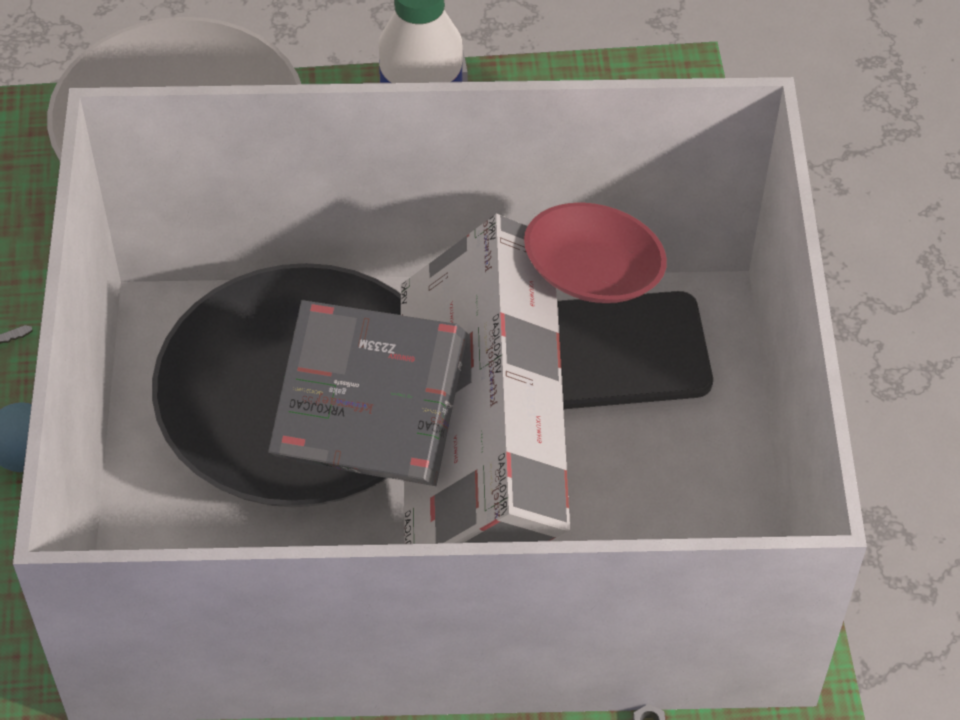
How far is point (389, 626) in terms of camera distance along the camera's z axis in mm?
1024

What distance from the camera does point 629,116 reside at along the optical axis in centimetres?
115.9

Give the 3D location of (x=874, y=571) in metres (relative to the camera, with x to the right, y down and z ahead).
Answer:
(0.426, 0.228, 2.231)

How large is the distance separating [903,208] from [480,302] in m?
1.517

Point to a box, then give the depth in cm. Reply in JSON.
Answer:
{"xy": [494, 396], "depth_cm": 107.1}

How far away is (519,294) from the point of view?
1.103 metres

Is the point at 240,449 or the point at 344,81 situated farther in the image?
the point at 344,81

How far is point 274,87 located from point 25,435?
24.1cm

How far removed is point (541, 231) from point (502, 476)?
15.6cm

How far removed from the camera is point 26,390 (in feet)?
4.023

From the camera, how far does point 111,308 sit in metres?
1.231

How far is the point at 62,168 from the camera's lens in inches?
43.45

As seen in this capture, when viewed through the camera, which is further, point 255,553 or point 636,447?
point 636,447

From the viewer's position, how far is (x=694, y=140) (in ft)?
3.862

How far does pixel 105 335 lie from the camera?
120.7cm

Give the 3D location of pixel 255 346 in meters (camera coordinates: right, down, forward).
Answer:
(-0.133, -0.008, 1.228)

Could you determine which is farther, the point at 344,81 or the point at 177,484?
the point at 344,81

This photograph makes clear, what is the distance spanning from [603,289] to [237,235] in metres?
0.246
